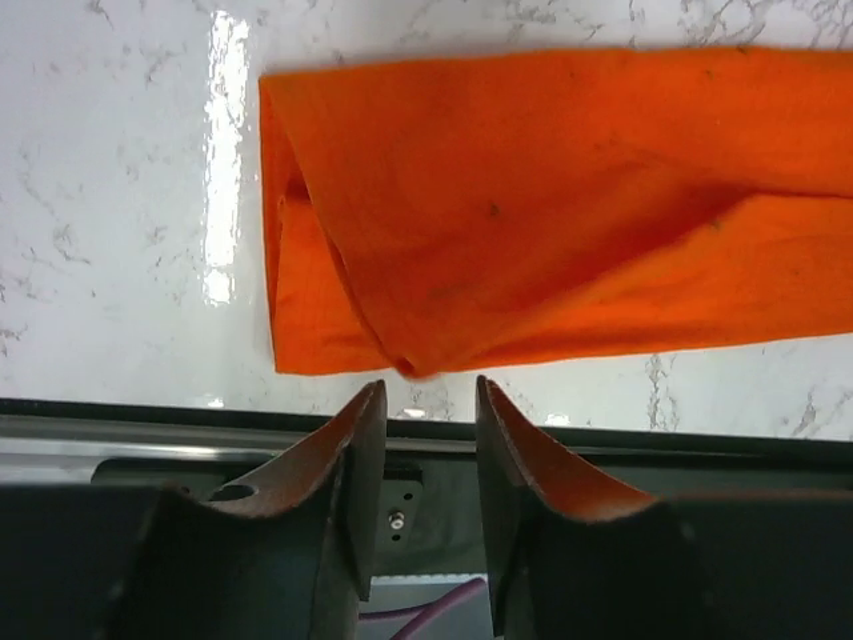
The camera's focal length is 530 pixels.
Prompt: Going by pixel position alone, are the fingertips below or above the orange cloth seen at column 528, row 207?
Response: below

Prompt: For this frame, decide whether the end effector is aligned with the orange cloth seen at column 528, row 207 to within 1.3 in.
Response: nope

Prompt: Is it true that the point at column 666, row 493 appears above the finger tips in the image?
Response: nope

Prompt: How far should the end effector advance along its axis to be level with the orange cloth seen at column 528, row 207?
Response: approximately 143 mm

